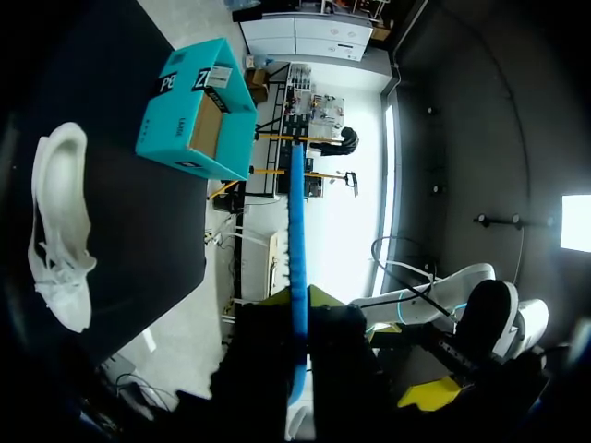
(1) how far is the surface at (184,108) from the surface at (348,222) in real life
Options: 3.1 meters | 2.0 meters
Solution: 3.1 meters
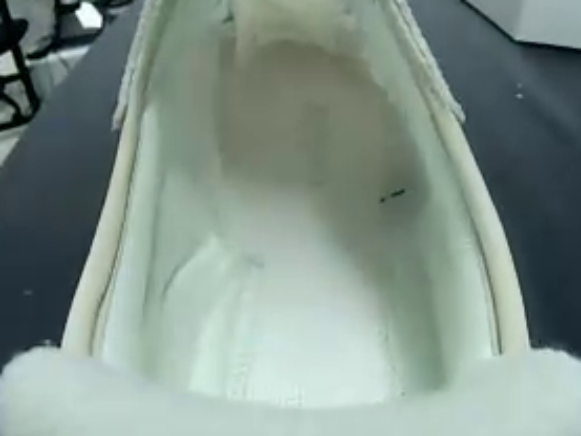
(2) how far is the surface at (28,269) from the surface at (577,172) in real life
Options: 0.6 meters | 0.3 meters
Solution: 0.3 meters
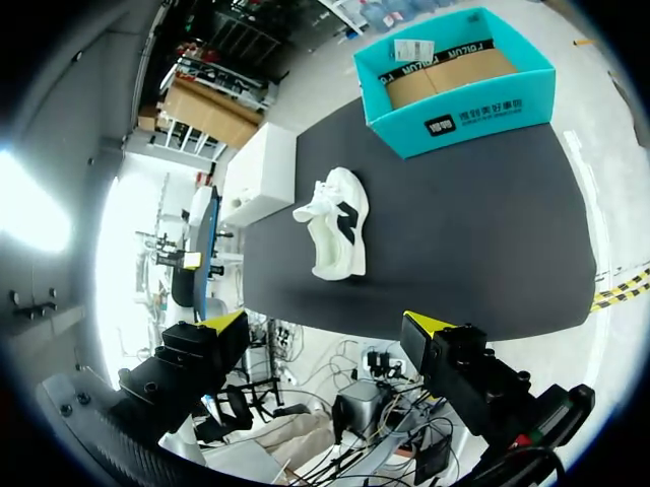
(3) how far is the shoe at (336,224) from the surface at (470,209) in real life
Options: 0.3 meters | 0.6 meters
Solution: 0.3 meters
